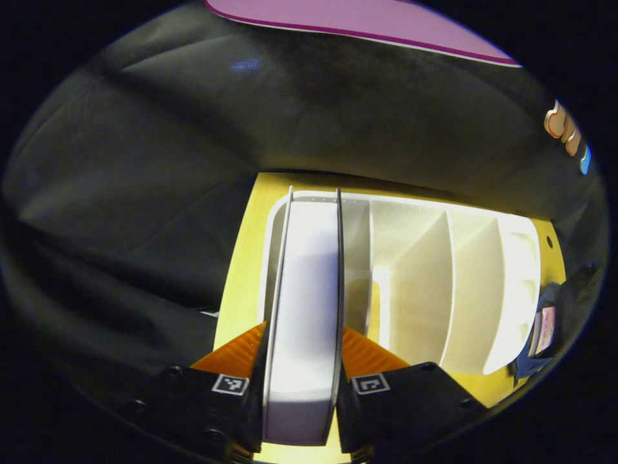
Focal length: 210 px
i need the depth for the book near (305, 310)
(A) 43.8 cm (B) 9.8 cm (C) 4.7 cm (D) 20.8 cm
B
Work out how far the shelf near (467, 283) is from the camera's viewpoint.
(A) 20.4 cm (B) 29.5 cm
A
Length of the straight line joining the book near (305, 310) and the point at (307, 301)?
0.6 cm.
Measure the point at (440, 213) to the shelf near (467, 283), straight line.
(A) 12.8 cm (B) 7.1 cm (C) 22.9 cm
A
Please compute the straight-line distance between the point at (288, 316) and the point at (420, 101).
(A) 73.4 cm (B) 16.4 cm (C) 27.0 cm (D) 44.6 cm
C
What's the z-distance of the point at (302, 129) from the camera?
(A) 23.3 cm (B) 12.8 cm
A
Give me the depth of the point at (420, 101).
(A) 6.4 cm (B) 10.3 cm (C) 26.6 cm (D) 16.6 cm
D
Estimate the camera's range to the point at (440, 213).
(A) 33.2 cm (B) 17.6 cm
B
